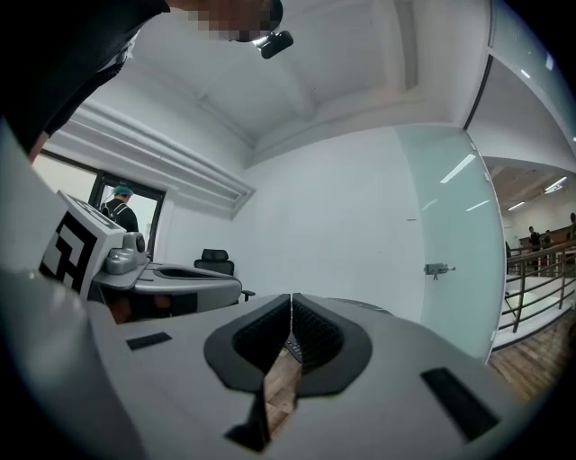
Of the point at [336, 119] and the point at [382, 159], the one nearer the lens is the point at [382, 159].
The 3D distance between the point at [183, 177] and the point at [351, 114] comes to 2.48 metres.
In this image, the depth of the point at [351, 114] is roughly 1.53 metres.
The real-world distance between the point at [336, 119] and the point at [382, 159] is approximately 1.09 metres.
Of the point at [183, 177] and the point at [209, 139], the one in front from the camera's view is the point at [183, 177].
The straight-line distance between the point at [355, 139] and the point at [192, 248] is 2.40 metres.
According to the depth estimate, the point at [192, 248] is 1.54 metres from the camera.
